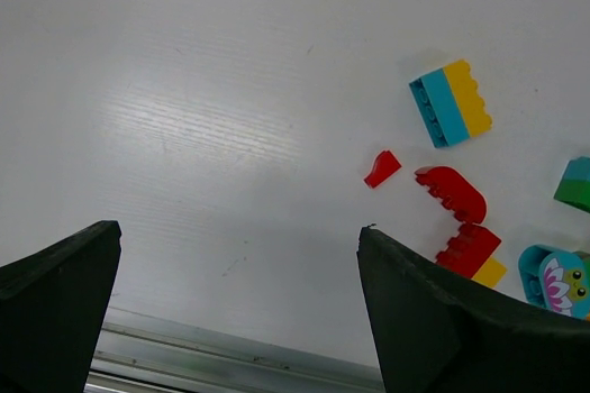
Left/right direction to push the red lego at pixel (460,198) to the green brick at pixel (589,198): right.
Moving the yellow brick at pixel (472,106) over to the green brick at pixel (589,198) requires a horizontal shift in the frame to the right.
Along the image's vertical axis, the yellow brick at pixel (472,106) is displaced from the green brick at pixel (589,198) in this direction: up.
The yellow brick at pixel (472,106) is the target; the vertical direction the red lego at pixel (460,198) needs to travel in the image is up.
